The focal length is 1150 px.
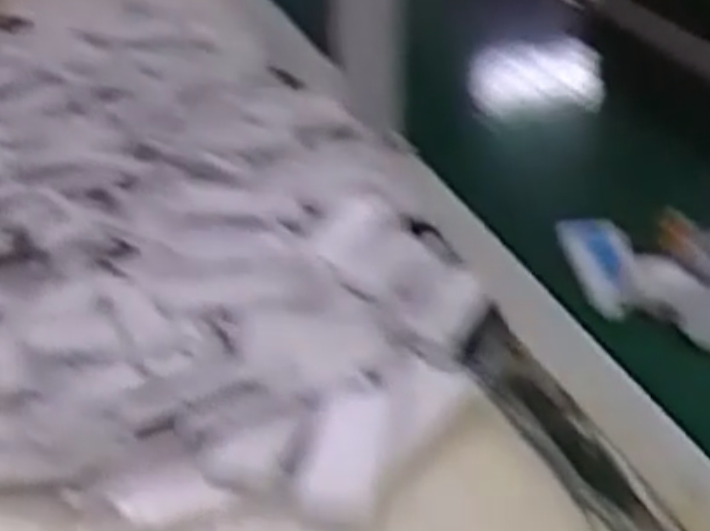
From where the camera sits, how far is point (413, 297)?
0.707 m

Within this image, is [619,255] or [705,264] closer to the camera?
[705,264]

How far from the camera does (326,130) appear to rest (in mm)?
899

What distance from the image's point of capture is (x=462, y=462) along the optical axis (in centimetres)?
58.7

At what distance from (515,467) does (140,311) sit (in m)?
0.226

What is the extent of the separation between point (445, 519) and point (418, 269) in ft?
0.712

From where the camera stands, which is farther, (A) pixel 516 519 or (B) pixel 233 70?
(B) pixel 233 70

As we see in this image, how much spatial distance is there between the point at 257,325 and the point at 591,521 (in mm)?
213

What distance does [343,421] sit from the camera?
602 mm

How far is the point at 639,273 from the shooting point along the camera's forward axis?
73.9cm

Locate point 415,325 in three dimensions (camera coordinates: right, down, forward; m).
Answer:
(0.035, 0.036, 0.680)

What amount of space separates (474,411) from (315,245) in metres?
0.175

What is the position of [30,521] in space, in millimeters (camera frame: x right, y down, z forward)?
(-161, 127, 556)

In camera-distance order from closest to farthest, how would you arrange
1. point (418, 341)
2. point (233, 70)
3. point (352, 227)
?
point (418, 341)
point (352, 227)
point (233, 70)

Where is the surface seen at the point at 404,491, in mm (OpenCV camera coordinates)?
(25, 112, 562)

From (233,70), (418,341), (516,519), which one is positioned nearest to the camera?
(516,519)

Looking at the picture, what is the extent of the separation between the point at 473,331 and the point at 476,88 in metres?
1.201

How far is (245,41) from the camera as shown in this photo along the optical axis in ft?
3.471

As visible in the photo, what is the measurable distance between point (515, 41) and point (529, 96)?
93 mm

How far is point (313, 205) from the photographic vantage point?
77.5 centimetres

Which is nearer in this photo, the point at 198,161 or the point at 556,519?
the point at 556,519

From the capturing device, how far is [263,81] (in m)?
1.019

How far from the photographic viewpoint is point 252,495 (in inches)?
22.31
